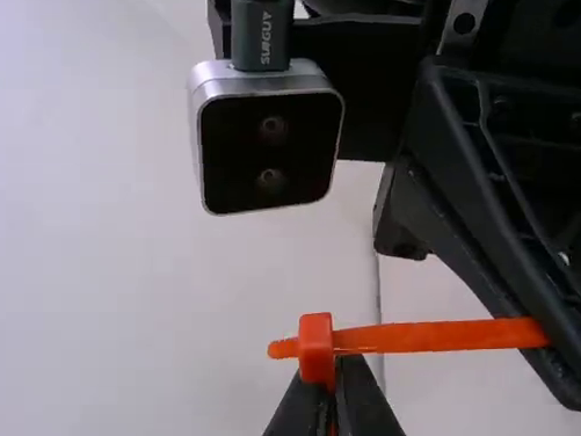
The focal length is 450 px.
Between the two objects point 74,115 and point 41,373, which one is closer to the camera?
point 41,373

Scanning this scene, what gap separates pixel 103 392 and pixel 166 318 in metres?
0.10

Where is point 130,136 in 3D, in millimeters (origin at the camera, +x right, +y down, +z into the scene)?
(-213, -110, 623)

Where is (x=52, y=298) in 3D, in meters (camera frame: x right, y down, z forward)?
(-0.209, 0.071, 0.420)

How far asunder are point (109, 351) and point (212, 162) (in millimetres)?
355

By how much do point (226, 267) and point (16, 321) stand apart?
25.5 centimetres

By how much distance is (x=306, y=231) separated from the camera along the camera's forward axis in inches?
31.71

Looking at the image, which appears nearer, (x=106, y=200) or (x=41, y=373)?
(x=41, y=373)

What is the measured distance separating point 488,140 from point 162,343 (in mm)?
431

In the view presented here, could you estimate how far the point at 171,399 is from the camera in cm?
43.8

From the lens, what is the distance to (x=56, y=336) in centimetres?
40.2

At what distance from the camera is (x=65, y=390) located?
0.38 meters

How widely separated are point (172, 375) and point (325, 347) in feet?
1.37

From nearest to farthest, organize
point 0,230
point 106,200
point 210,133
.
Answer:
point 210,133, point 0,230, point 106,200

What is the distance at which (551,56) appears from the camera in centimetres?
11.6

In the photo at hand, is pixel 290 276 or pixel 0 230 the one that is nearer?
pixel 0 230

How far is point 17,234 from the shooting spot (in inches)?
17.07

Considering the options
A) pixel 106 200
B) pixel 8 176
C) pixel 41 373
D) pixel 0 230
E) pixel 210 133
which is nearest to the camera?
pixel 210 133

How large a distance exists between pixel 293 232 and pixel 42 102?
404 millimetres

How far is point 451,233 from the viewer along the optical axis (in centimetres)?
10.8

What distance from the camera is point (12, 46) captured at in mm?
565

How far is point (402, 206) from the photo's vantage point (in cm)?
13.3

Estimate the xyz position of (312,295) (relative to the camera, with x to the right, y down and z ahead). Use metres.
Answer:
(0.035, 0.118, 0.701)
